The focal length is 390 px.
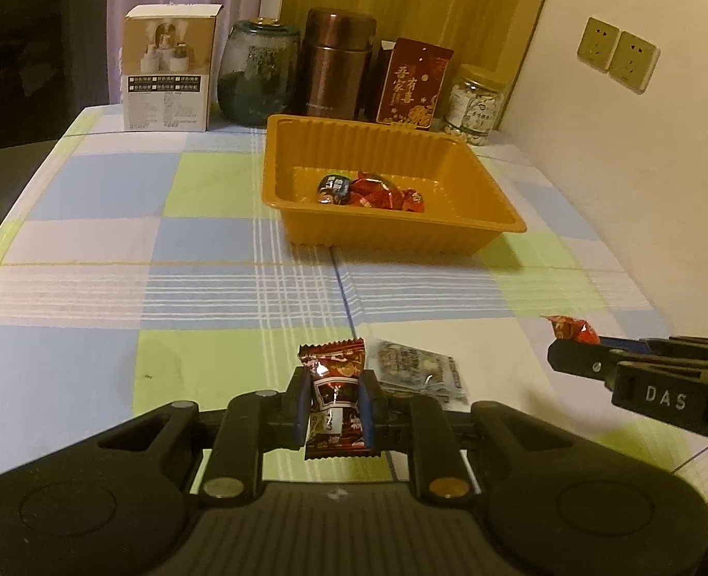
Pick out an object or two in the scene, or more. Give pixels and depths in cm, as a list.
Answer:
- dark red-brown snack packet [334, 396]: 14.6 cm

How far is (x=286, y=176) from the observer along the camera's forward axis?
0.45m

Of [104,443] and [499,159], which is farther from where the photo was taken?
[499,159]

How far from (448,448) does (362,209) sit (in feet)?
0.91

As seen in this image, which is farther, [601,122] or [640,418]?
[601,122]

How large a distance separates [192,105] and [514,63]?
636mm

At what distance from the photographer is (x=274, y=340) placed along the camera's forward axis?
0.30 metres

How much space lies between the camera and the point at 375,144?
0.48 m

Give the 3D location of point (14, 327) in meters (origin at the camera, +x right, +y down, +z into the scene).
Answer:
(-0.287, 0.035, 0.231)

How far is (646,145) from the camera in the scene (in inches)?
17.07

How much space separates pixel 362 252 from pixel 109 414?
10.95 inches

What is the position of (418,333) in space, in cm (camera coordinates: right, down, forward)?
(5.7, 4.0, 33.4)

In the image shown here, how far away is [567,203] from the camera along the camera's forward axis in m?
0.60

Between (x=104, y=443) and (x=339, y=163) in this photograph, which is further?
(x=339, y=163)

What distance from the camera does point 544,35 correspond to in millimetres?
584

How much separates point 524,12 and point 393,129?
0.46 metres

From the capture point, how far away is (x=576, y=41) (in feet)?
1.69

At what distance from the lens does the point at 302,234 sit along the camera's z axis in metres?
0.36
